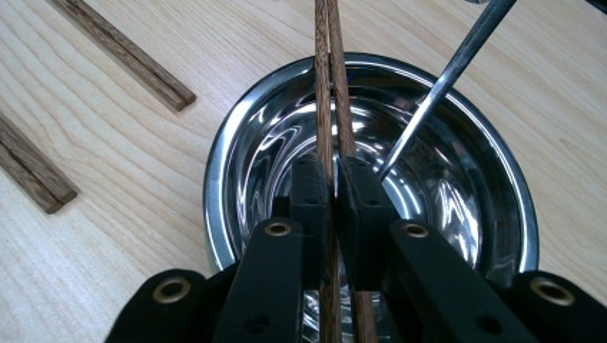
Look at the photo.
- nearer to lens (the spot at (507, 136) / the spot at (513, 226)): spot at (513, 226)
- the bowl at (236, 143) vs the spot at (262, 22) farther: spot at (262, 22)
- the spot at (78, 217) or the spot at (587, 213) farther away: spot at (587, 213)
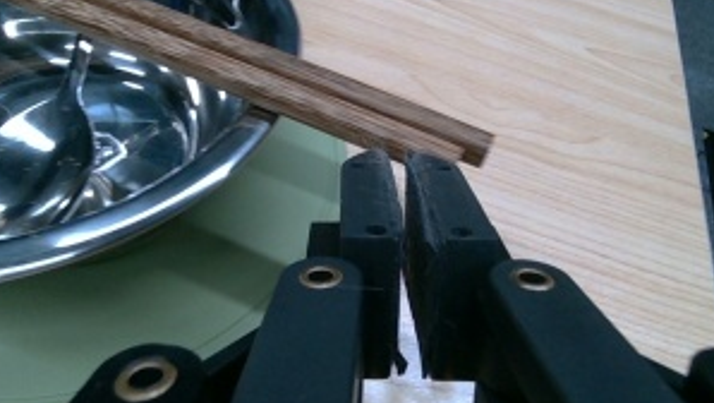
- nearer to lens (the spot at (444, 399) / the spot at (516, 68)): spot at (444, 399)
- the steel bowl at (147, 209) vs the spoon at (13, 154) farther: spoon
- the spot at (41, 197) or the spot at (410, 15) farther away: spot at (410, 15)
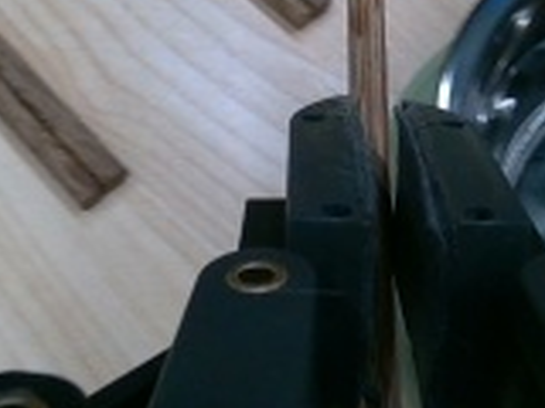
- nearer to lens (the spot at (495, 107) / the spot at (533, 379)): spot at (533, 379)
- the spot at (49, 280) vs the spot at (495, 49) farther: spot at (49, 280)
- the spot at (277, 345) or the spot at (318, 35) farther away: spot at (318, 35)
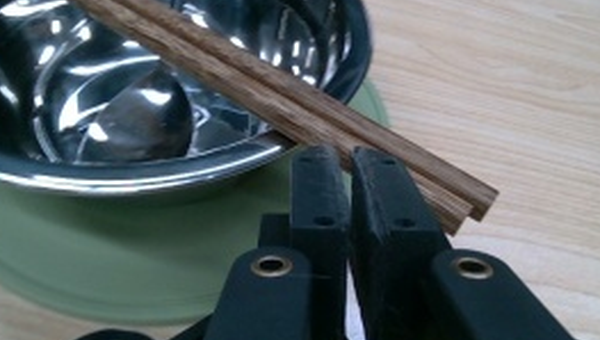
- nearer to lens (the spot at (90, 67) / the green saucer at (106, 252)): green saucer at (106, 252)
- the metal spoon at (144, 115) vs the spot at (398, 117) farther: spot at (398, 117)
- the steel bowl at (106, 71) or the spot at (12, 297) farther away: steel bowl at (106, 71)
